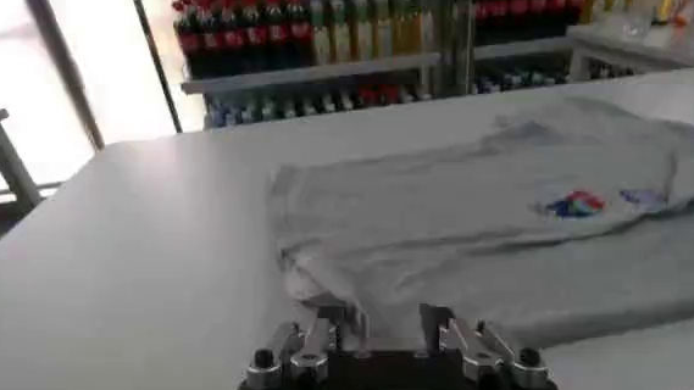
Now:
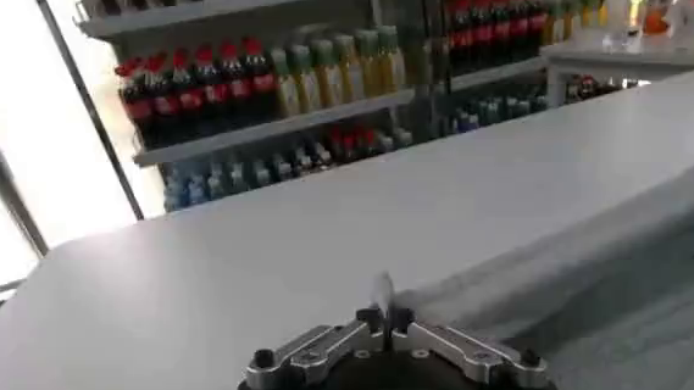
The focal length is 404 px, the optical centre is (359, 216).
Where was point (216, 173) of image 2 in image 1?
[250, 108]
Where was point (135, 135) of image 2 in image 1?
[185, 65]
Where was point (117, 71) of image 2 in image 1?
[175, 4]
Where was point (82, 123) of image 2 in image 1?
[139, 46]
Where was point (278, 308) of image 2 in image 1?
[238, 199]
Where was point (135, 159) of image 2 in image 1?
[183, 85]
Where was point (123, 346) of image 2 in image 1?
[141, 207]
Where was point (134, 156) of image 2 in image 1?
[182, 83]
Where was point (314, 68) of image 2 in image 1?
[347, 22]
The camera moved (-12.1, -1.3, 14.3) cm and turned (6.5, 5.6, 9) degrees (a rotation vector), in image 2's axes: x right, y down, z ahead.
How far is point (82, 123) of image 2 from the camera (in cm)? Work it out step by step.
Match in image 1: (139, 46)
Lens distortion: small
Without the rotation = (139, 46) rotated by (-6.5, -5.6, -9) degrees = (73, 129)
Disparity in x = 73 - 82 = -9 px, too small to triangulate
Depth ≈ 167.4 cm
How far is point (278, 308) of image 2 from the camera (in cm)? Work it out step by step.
Match in image 1: (238, 199)
Lens distortion: small
Without the rotation = (238, 199) rotated by (-6.5, -5.6, -9) degrees = (195, 268)
Disparity in x = 195 - 278 = -83 px
Pixels from centre = 195 - 359 = -164 px
Depth = (focal length · move right - pixels from centre · move ahead) / disparity = (404 · (-12.1) - (-164) · 14.3) / (-83) = (-4888.4 - (-2345.2)) / (-83) = -2543.2 / (-83) = 30.6 cm
